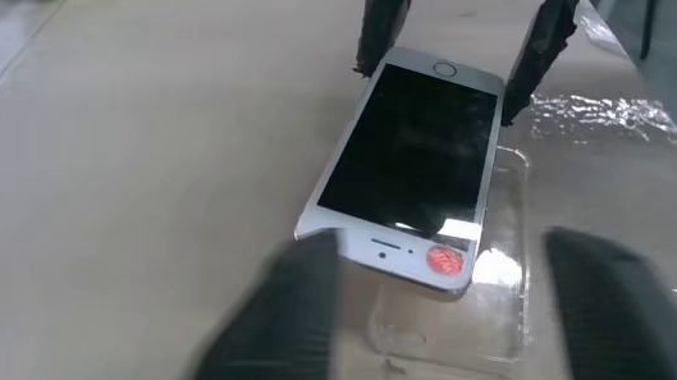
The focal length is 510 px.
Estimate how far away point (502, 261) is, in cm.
21.2
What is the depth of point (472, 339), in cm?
18.5
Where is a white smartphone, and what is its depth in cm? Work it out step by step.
Location: (402, 187)
Edges: (339, 142), (487, 188)
Apparent size = sqrt((487 - 339)^2 + (188 - 142)^2) = 155 px
Real size ≈ 5.8 cm
Distance = focal length * real size / apparent size = 510 * 5.8 / 155 = 19.1 cm
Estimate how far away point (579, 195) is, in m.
0.242
